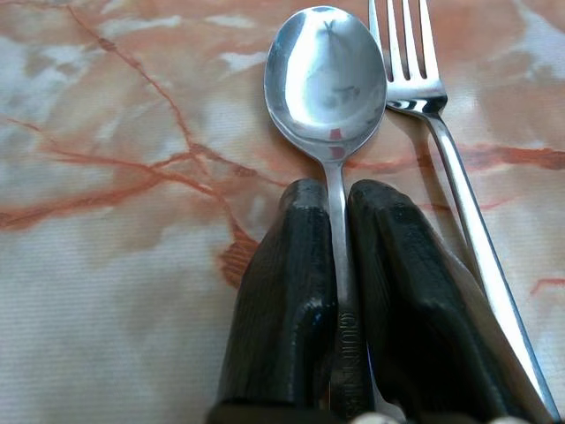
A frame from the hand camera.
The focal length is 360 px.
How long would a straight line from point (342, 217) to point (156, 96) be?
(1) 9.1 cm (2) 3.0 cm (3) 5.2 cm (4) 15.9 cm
(1)
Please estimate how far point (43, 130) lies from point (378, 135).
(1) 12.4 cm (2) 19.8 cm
(1)
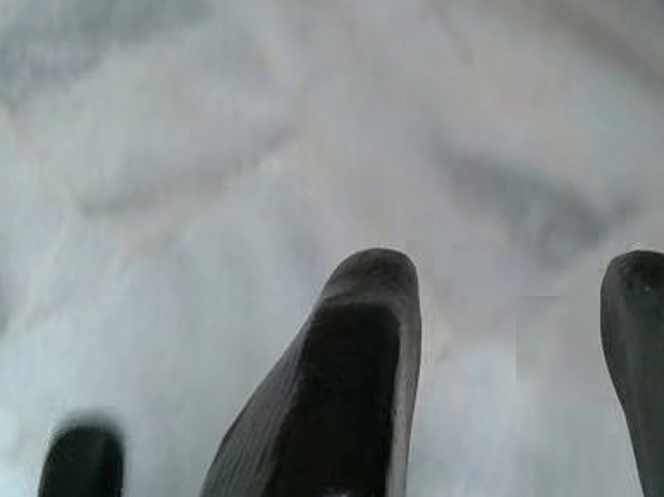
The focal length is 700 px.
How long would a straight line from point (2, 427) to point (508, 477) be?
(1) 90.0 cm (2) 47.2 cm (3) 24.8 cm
(2)
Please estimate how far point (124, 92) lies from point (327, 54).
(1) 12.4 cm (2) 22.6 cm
(2)
